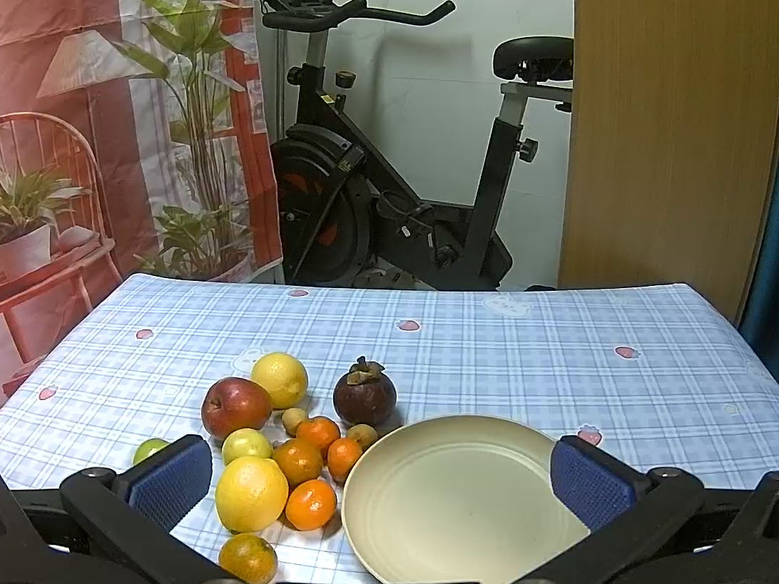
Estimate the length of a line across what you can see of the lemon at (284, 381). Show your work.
Physical size ≈ 5.3 cm
Edge pixels: (264, 356), (299, 400)
Size in pixels = √((299 - 264)² + (400 - 356)²) = 56 px
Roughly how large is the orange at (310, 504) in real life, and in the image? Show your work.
Physical size ≈ 3.4 cm
Edge pixels: (295, 488), (327, 521)
Size in pixels = √((327 - 295)² + (521 - 488)²) = 46 px
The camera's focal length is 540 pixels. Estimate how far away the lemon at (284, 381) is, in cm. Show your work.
Depth = focal length × physical size / size in pixels = 540 × 5.3 / 56 = 51.1 cm
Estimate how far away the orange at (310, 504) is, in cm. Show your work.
Depth = focal length × physical size / size in pixels = 540 × 3.4 / 46 = 39.9 cm
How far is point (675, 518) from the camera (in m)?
0.065
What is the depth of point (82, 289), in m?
1.013
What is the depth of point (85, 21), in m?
0.829
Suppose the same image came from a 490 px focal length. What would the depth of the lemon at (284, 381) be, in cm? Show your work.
Depth = focal length × physical size / size in pixels = 490 × 5.3 / 56 = 46.4 cm
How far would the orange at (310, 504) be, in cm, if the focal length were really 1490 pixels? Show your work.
Depth = focal length × physical size / size in pixels = 1490 × 3.4 / 46 = 110.1 cm
